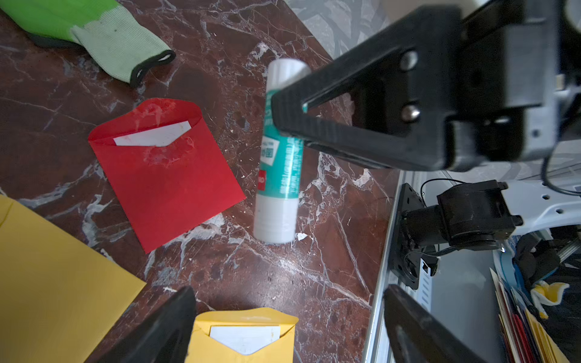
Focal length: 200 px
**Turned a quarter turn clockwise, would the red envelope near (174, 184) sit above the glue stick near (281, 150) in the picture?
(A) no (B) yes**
(B) yes

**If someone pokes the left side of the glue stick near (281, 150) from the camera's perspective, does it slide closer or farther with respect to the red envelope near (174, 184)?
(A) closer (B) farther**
(B) farther

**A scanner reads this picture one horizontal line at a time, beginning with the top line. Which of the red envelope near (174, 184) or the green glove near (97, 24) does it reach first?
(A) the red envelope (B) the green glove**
(B) the green glove

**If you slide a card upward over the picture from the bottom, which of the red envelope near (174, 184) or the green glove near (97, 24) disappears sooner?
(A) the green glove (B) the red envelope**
(B) the red envelope

